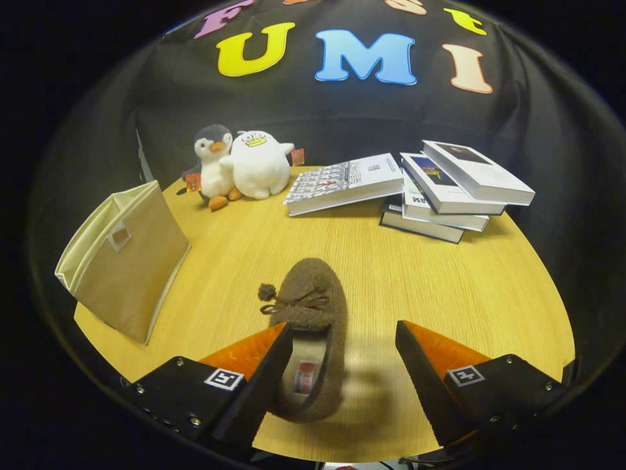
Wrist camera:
Prompt: If I'm looking through this camera, how far away is the wooden bench at (x=442, y=287)? Tell me briefly.
Response: Somewhere near 0.271 m.

Prompt: What distance is the surface at (x=231, y=251) from the camera at? Tell me briefly.
Response: About 0.397 m.

Prompt: Which object has the greater depth, the surface at (x=474, y=141) or the surface at (x=368, y=360)? Tell me briefly.
Response: Farther: the surface at (x=474, y=141)

Prompt: Which is nearer in depth, the surface at (x=220, y=377) or the surface at (x=471, y=202)? Answer in a sentence.
Response: The surface at (x=220, y=377) is in front.

Prompt: The surface at (x=405, y=251) is how far from the camera? Answer in a sentence.
Response: It's roughly 0.338 m from the lens.

Prompt: How far is the surface at (x=337, y=113) from me, looking through this camera? Tell me briefly.
Response: Roughly 0.638 m.

Prompt: How far apart are the wooden bench at (x=442, y=287) and the surface at (x=337, y=113) in real space, point to point? Answer in a sentence.
Response: My estimate is 0.698 m.

Prompt: Straight-line distance, the surface at (x=220, y=377) to the surface at (x=368, y=360)? Tell me briefly.
Response: Estimated: 0.207 m.

